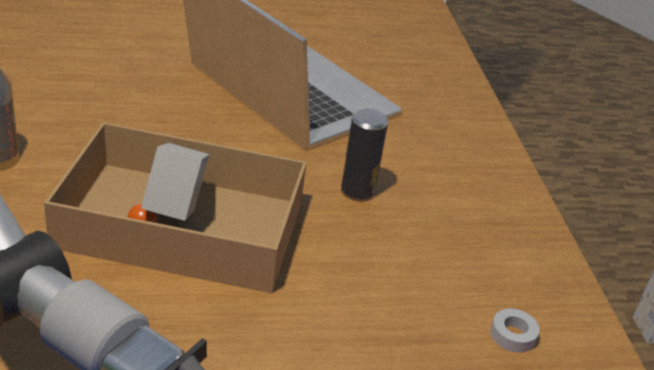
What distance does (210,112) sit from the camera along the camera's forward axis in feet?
4.845

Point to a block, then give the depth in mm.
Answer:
[175, 181], 1149 mm

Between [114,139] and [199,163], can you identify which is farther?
[114,139]

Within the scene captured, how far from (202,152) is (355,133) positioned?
21.7 cm

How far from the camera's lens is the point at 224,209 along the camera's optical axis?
126.9 cm

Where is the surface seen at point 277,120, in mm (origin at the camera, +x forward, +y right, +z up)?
(1445, -81, 105)

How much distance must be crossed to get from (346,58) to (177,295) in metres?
0.716

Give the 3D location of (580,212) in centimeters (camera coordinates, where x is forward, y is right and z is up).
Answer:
(269.2, 77.5, -8.5)

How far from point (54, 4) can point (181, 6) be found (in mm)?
242

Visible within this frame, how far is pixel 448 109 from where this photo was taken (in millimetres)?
1577

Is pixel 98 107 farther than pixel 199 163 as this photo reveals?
Yes

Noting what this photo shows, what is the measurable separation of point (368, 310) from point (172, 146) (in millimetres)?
346

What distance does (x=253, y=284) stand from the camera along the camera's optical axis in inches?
44.89

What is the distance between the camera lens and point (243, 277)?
113.6cm

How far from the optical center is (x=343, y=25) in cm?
180.0

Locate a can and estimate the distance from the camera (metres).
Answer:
[364, 154], 1.274 metres

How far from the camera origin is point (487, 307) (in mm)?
1171

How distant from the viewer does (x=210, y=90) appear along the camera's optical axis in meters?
1.535

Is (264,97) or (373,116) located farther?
(264,97)
